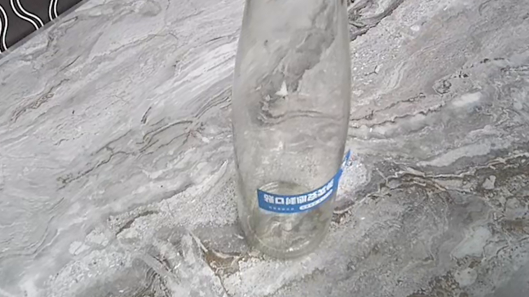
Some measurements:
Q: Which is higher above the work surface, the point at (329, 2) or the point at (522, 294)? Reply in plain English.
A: Of the point at (329, 2) and the point at (522, 294), the point at (329, 2) is higher.
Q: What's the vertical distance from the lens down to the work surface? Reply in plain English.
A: The camera is 33.6 cm above the work surface.
